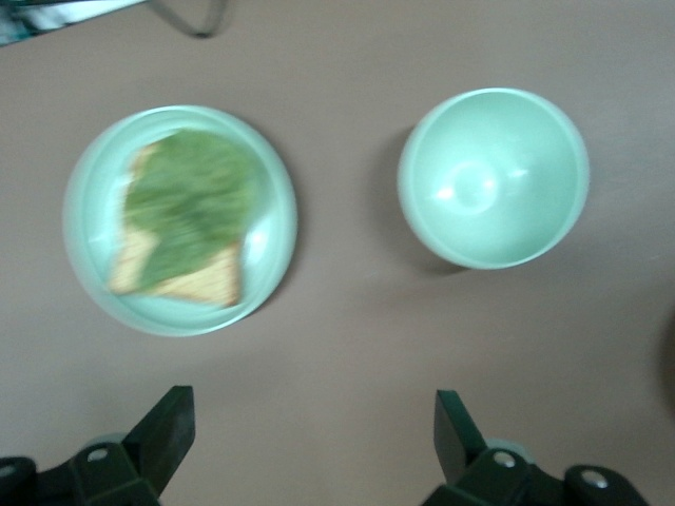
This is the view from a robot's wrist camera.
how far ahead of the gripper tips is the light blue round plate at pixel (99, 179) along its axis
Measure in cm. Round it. approximately 21 cm
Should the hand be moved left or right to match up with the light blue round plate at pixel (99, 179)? left
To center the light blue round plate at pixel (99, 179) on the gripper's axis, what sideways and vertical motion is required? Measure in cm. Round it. left: 21 cm; up: 11 cm
